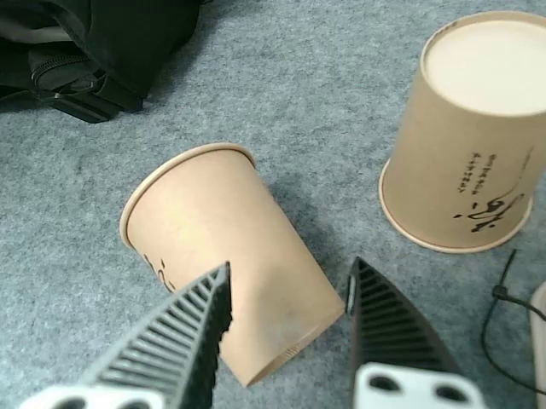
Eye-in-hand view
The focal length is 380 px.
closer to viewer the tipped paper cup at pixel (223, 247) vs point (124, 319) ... The tipped paper cup at pixel (223, 247).
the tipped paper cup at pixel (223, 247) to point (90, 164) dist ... 0.179 metres.
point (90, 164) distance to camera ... 0.285 metres.
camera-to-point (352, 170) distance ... 0.235 metres.
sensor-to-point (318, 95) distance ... 0.271 metres.
